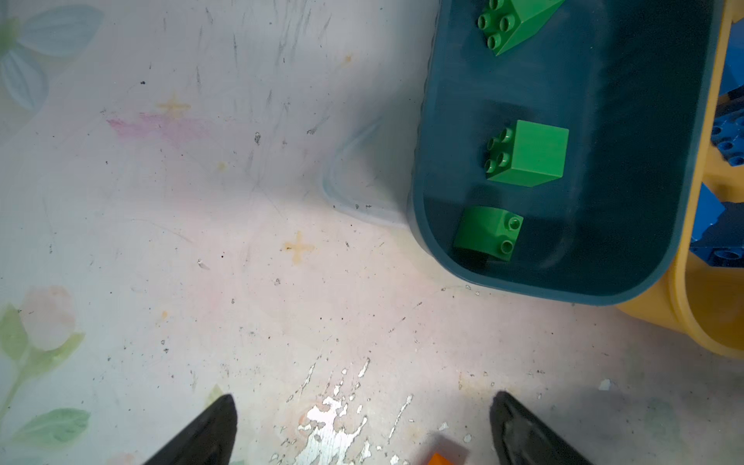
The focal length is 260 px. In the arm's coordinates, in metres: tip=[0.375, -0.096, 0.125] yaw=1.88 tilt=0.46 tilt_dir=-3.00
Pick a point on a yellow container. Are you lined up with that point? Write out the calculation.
Yellow container: at (670, 307)
Where the gripper would land: (347, 317)
Error right in the picture ≈ 0.198 m
Error up in the picture ≈ 0.019 m
Picture right, in the arm's axes = (cos(yaw), sin(yaw)) = (cos(1.88), sin(1.88)) = (-0.304, 0.953)
Picture up, in the arm's axes = (-sin(yaw), cos(yaw)) = (-0.953, -0.304)
Move = error right · picture right + error up · picture up = 0.198 · (-0.304, 0.953) + 0.019 · (-0.953, -0.304) = (-0.078, 0.183) m
Goal = tip + move = (0.375, -0.096) + (-0.078, 0.183) = (0.297, 0.087) m
Distance to move = √((-0.078)² + 0.183²) = 0.199 m
Lined up (within 0.02 m)? 0.199 ≥ 0.02, so no
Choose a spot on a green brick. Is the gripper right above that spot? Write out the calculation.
Green brick: at (525, 162)
Where the gripper would land: (347, 317)
Error right in the picture ≈ 0.122 m
Error up in the picture ≈ 0.108 m
Picture right, in the arm's axes = (cos(yaw), sin(yaw)) = (cos(1.88), sin(1.88)) = (-0.304, 0.953)
Picture up, in the arm's axes = (-sin(yaw), cos(yaw)) = (-0.953, -0.304)
Move = error right · picture right + error up · picture up = 0.122 · (-0.304, 0.953) + 0.108 · (-0.953, -0.304) = (-0.140, 0.083) m
Goal = tip + move = (0.375, -0.096) + (-0.140, 0.083) = (0.235, -0.013) m
Distance to move = √((-0.140)² + 0.083²) = 0.163 m
Lined up (within 0.02 m)? 0.163 ≥ 0.02, so no
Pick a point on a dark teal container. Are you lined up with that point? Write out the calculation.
Dark teal container: at (610, 74)
Where the gripper would land: (347, 317)
Error right in the picture ≈ 0.206 m
Error up in the picture ≈ 0.180 m
Picture right, in the arm's axes = (cos(yaw), sin(yaw)) = (cos(1.88), sin(1.88)) = (-0.304, 0.953)
Picture up, in the arm's axes = (-sin(yaw), cos(yaw)) = (-0.953, -0.304)
Move = error right · picture right + error up · picture up = 0.206 · (-0.304, 0.953) + 0.180 · (-0.953, -0.304) = (-0.234, 0.142) m
Goal = tip + move = (0.375, -0.096) + (-0.234, 0.142) = (0.141, 0.046) m
Distance to move = √((-0.234)² + 0.142²) = 0.274 m
Lined up (within 0.02 m)? 0.274 ≥ 0.02, so no
